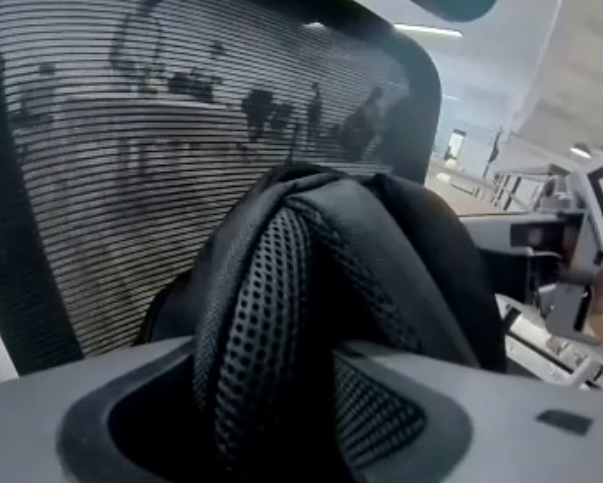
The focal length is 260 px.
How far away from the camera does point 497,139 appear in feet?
14.057

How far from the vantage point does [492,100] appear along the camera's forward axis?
4.407 meters

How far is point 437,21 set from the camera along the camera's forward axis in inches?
161.74

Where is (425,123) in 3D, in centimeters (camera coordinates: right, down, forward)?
(17.9, -16.1, 34.0)

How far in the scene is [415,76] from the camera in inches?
12.28

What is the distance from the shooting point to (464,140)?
5041mm

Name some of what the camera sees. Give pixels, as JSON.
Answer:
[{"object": "padded strap", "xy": [275, 291]}]

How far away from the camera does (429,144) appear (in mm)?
355

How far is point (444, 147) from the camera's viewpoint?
523.5 centimetres

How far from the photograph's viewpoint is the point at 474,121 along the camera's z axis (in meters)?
4.774
